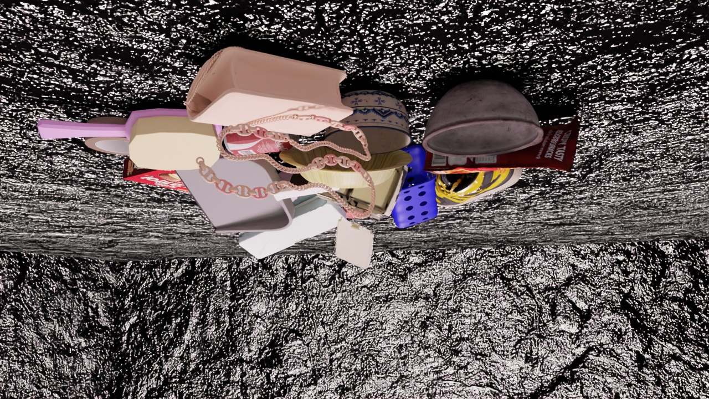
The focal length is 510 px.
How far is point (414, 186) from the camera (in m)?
0.841
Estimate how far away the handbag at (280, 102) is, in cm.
54.7
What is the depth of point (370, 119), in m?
0.628
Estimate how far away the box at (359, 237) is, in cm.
81.7
